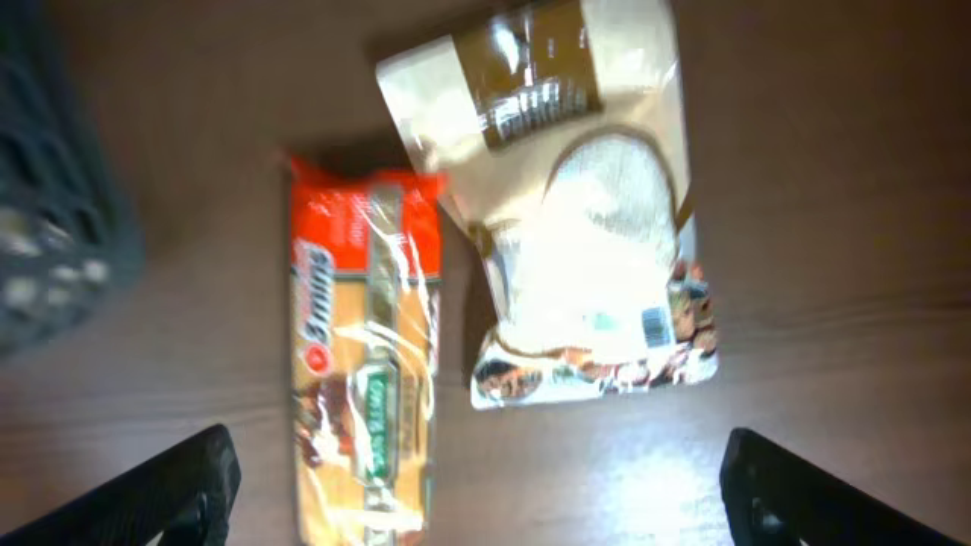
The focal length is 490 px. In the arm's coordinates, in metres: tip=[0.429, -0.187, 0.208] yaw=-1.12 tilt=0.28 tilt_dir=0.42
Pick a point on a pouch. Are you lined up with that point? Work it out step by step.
Pouch: at (592, 228)
Where the gripper would land: (480, 277)
Offset right in the picture: about 0.062 m
Offset up in the picture: about 0.032 m
Picture right, in the arm's axes = (cos(yaw), sin(yaw)) = (cos(-1.12), sin(-1.12)) = (0.436, -0.900)
Picture up, in the arm's axes = (-sin(yaw), cos(yaw)) = (0.900, 0.436)
Move = offset right * picture right + offset up * picture up = 0.062 * (0.436, -0.900) + 0.032 * (0.900, 0.436) = (0.056, -0.042) m
Target = tip + move = (0.429, -0.187) + (0.056, -0.042) = (0.485, -0.229) m
Length of the move = sqrt(0.056^2 + (-0.042)^2) = 0.070 m
Lined up (within 0.02 m)? 0.070 >= 0.02, so no
